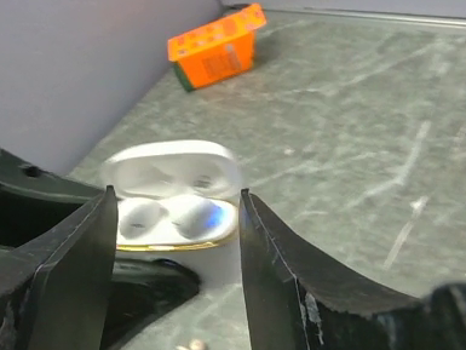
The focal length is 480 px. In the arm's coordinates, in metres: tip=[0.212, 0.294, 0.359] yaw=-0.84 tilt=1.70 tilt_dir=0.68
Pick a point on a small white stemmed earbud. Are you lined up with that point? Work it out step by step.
Small white stemmed earbud: pixel (196, 214)
Going straight down, the gripper lands at: (192, 228)
Offset right in the picture ~ 0.001 m
Offset up in the picture ~ 0.004 m
Picture right, in the arm's axes = (cos(yaw), sin(yaw)) = (cos(-0.84), sin(-0.84)) = (0.667, -0.745)
Picture up, in the arm's axes = (-sin(yaw), cos(yaw)) = (0.745, 0.667)
Move = offset right * picture right + offset up * picture up = 0.001 * (0.667, -0.745) + 0.004 * (0.745, 0.667) = (0.004, 0.002) m
Target = tip + move = (0.212, 0.294) + (0.004, 0.002) = (0.216, 0.296) m
Length of the move = sqrt(0.004**2 + 0.002**2) = 0.004 m
Lined up (within 0.02 m)? 0.004 < 0.02, so yes
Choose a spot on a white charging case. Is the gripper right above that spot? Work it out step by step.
White charging case: pixel (177, 189)
Going straight down, the gripper lands at: (192, 228)
Offset right in the picture ~ -0.008 m
Offset up in the picture ~ 0.022 m
Picture right, in the arm's axes = (cos(yaw), sin(yaw)) = (cos(-0.84), sin(-0.84)) = (0.667, -0.745)
Picture up, in the arm's axes = (-sin(yaw), cos(yaw)) = (0.745, 0.667)
Move = offset right * picture right + offset up * picture up = -0.008 * (0.667, -0.745) + 0.022 * (0.745, 0.667) = (0.011, 0.021) m
Target = tip + move = (0.212, 0.294) + (0.011, 0.021) = (0.223, 0.315) m
Length of the move = sqrt(0.011**2 + 0.021**2) = 0.024 m
Lined up (within 0.02 m)? 0.024 >= 0.02, so no
